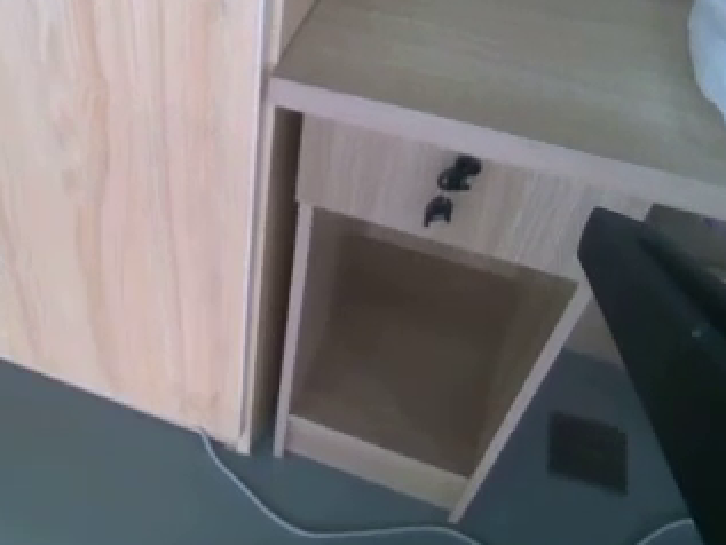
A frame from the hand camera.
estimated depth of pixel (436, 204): 0.615 metres
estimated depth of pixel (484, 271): 1.151 metres
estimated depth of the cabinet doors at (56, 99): 0.629 metres
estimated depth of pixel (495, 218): 0.641 metres
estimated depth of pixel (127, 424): 1.004 metres
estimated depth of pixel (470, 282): 1.134 metres
